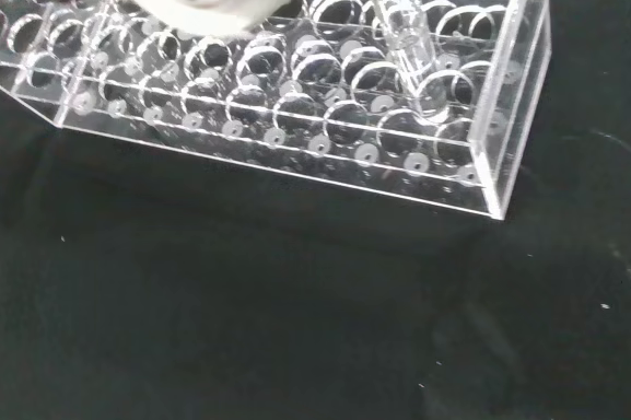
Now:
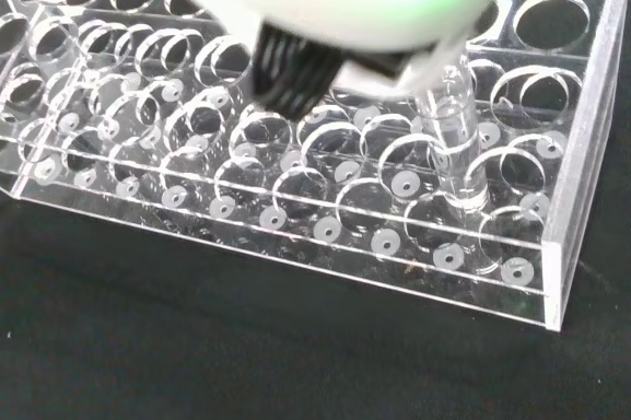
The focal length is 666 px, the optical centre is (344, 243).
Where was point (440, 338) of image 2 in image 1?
[409, 228]
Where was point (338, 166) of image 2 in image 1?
[327, 93]
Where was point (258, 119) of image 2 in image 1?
[259, 53]
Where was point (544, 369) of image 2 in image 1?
[488, 248]
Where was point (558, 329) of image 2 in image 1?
[501, 218]
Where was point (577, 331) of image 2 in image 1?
[515, 219]
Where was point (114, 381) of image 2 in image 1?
[151, 270]
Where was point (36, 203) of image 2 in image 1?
[76, 131]
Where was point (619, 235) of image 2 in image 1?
[551, 143]
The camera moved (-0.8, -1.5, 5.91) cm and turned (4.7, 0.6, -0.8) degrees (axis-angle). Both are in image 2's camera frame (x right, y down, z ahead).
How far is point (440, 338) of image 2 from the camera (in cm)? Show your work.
In image 1: (409, 228)
Lens distortion: small
With the camera's turn undone = (409, 228) rotated by (-4.7, -0.6, 0.8) degrees = (402, 284)
Parallax in y = 284 - 338 = -54 px
Pixels from centre = 284 - 243 = 41 px
Depth = (focal length * move down - pixels from centre * move ahead) / parallax = (666 * (-1.5) - 41 * 5.91) / (-54) = (-999 - 242.31) / (-54) = -1241.31 / (-54) = 23.0 cm
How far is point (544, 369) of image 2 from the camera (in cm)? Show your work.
In image 1: (488, 248)
Lens distortion: small
With the camera's turn undone = (488, 248) rotated by (-4.7, -0.6, 0.8) degrees = (481, 305)
Parallax in y = 305 - 369 = -64 px
Pixels from centre = 305 - 243 = 62 px
Depth = (focal length * move down - pixels from centre * move ahead) / parallax = (666 * (-1.5) - 62 * 5.91) / (-64) = (-999 - 366.42) / (-64) = -1365.42 / (-64) = 21.3 cm
